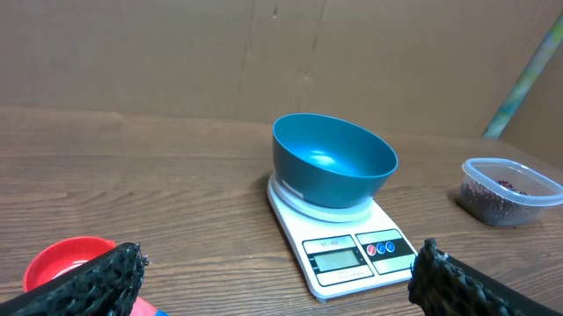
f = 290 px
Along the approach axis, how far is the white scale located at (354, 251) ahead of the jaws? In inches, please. That'd be 6.9 in.
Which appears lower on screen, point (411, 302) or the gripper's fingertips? In the image, point (411, 302) appears lower than the gripper's fingertips.
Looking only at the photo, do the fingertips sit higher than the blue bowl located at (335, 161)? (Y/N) N.
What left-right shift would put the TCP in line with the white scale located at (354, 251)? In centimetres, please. It comes to 8.3 cm right.
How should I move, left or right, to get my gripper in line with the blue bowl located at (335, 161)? Right!
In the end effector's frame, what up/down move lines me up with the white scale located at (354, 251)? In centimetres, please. It's 16.6 cm down in the gripper's frame.
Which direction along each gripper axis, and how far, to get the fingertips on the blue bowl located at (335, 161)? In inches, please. The gripper should go 3.3 in right, 5.1 in down and 13.1 in forward.
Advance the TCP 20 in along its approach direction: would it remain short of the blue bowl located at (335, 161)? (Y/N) N
